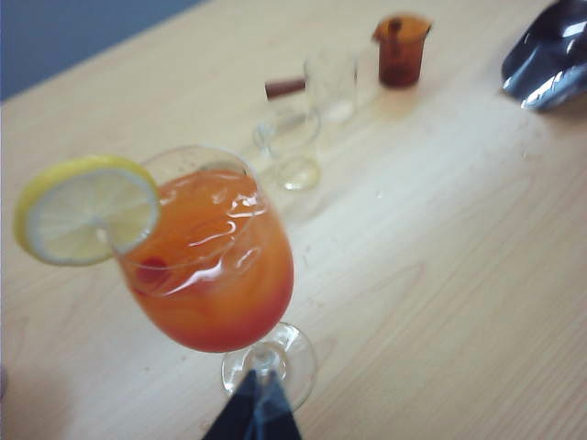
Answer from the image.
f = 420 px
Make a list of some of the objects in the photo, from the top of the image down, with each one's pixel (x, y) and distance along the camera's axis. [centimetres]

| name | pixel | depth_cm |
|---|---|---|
| amber glass pitcher | [401, 38] | 46.4 |
| lemon slice | [77, 212] | 15.7 |
| red cherry | [152, 269] | 16.7 |
| orange cocktail glass | [215, 272] | 16.3 |

